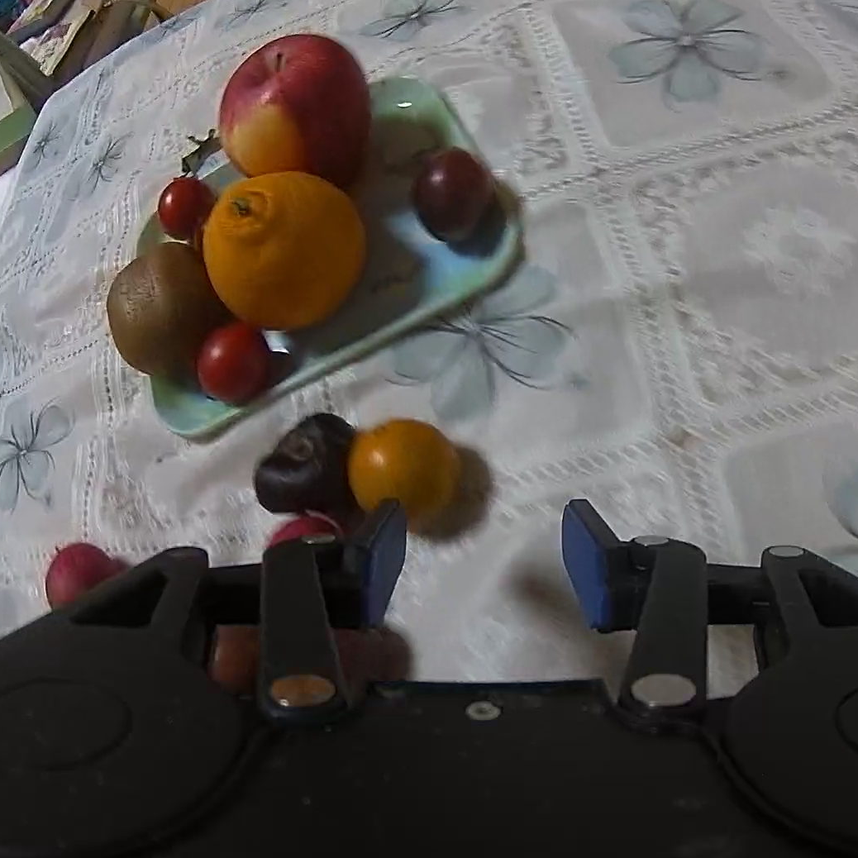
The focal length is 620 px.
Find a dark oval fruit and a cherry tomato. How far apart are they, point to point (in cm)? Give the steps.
Dark oval fruit: at (455, 188), depth ≈ 24.5 cm
Cherry tomato: at (234, 355), depth ≈ 24.3 cm
Gap across the image ≈ 11.6 cm
Depth gap = 24.5 - 24.3 = 0.2 cm
Straight-line distance = √(gap across the image² + depth gap²) = √(11.6² + 0.2²) = 11.6 cm
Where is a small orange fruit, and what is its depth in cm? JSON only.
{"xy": [285, 236], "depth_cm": 22.1}
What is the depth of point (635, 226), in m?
0.24
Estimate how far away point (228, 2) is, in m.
0.46
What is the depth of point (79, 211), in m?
0.38
